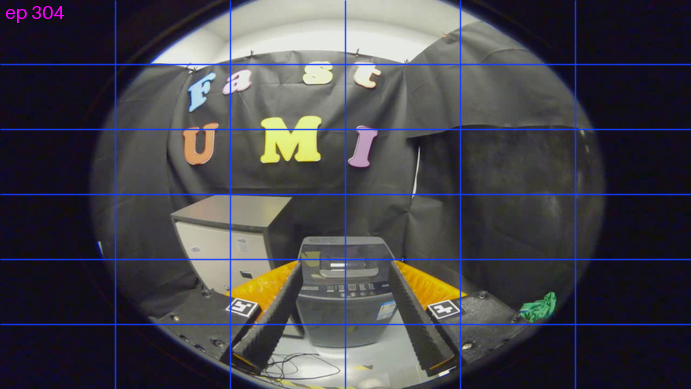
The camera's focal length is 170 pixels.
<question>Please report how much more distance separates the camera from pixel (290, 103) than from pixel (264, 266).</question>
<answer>roughly 0.434 metres</answer>
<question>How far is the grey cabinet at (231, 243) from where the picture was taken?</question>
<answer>roughly 0.389 metres</answer>
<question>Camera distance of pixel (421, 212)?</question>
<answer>roughly 1.003 metres</answer>
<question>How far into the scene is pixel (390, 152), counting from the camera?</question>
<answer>roughly 1.072 metres</answer>
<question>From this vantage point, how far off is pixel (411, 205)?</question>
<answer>roughly 1.073 metres</answer>
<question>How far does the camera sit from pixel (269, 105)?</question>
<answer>roughly 0.828 metres</answer>
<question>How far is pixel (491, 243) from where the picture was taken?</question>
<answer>roughly 0.533 metres</answer>
